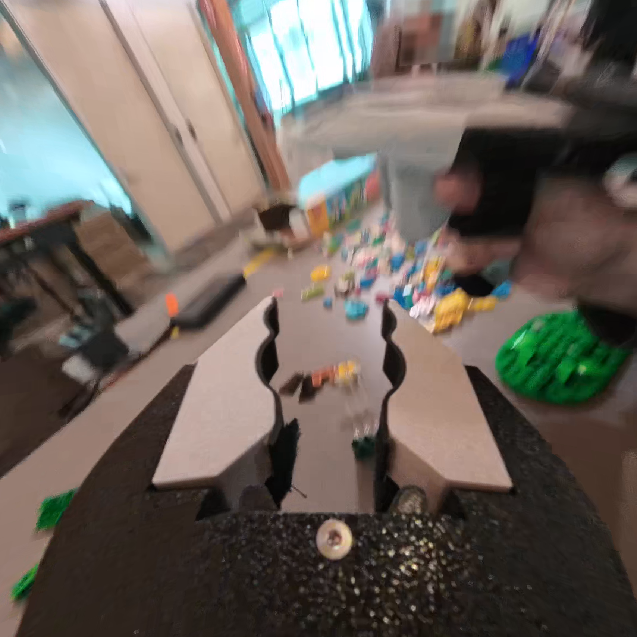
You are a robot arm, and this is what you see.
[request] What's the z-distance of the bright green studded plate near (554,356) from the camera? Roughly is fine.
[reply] 20 centimetres
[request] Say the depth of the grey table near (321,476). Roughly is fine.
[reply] 20 centimetres
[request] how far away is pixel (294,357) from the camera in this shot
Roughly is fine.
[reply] 31 centimetres
